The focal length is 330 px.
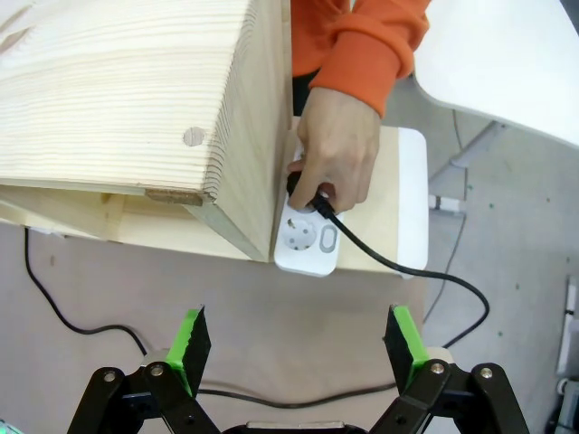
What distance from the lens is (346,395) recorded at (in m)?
0.40

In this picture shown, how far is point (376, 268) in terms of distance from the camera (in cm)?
39.0

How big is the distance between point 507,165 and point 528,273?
0.56 meters

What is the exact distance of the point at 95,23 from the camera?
12.9 cm

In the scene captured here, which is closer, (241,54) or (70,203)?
(241,54)

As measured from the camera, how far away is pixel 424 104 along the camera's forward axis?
4.886 ft

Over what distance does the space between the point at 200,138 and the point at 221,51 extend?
1.66 inches

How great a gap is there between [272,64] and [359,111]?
10.1 centimetres

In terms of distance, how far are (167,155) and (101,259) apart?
0.42m

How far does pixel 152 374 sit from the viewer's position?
8.7 centimetres

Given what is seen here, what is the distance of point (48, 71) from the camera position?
0.408 ft

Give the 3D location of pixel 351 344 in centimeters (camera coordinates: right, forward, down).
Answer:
(8.3, 41.8, 16.2)

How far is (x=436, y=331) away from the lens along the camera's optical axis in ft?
4.09

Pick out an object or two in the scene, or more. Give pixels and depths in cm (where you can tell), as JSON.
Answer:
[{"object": "cord", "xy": [389, 264]}, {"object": "power strip", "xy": [308, 242], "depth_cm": 35.5}]

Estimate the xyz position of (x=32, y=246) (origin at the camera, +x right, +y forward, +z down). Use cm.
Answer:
(-45.9, 45.3, 4.0)

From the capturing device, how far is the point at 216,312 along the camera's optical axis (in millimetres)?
430

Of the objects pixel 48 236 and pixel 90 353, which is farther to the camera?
pixel 48 236

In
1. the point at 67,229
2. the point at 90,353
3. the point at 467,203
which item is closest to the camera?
the point at 67,229
